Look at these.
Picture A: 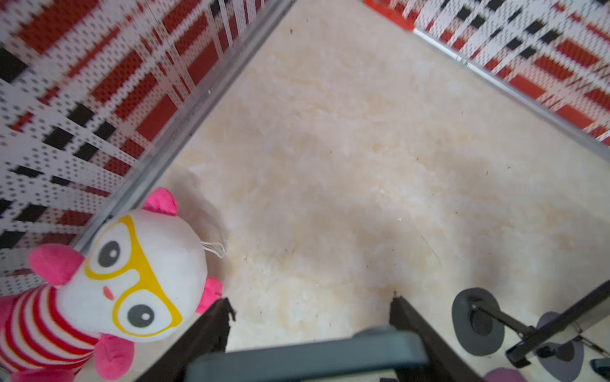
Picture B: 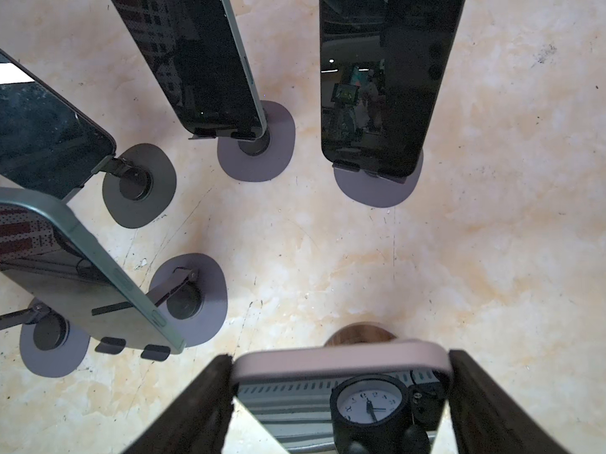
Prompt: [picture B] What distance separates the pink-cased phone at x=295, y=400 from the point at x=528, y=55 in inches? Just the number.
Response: 12.9

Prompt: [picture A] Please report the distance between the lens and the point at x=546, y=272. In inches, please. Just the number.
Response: 13.7

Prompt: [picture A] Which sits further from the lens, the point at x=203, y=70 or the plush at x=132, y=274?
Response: point at x=203, y=70

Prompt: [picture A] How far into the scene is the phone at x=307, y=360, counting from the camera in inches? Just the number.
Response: 2.2

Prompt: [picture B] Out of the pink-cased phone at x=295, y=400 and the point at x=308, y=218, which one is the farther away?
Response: point at x=308, y=218

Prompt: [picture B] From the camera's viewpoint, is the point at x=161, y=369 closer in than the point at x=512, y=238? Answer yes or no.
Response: No

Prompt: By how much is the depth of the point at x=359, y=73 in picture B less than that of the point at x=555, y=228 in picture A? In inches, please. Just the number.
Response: 8.3

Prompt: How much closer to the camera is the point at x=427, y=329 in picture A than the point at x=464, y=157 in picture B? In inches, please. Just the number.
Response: 6.5

